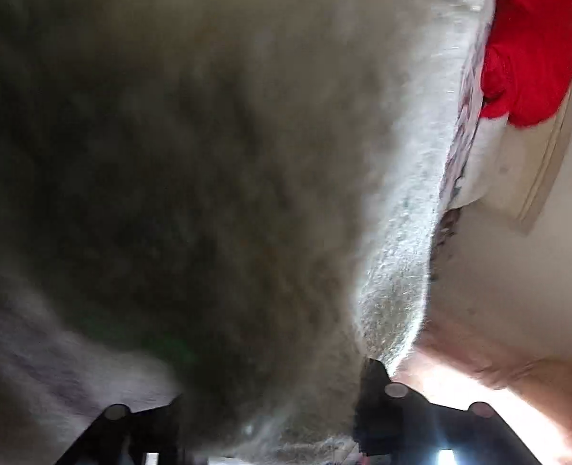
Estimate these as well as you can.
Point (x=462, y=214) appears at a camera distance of 1.6 metres.
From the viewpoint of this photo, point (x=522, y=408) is 1.0 metres away.
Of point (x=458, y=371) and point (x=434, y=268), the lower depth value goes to point (x=458, y=371).
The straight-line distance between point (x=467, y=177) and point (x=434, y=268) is 0.9 metres.
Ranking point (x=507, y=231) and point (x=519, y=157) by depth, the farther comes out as point (x=507, y=231).
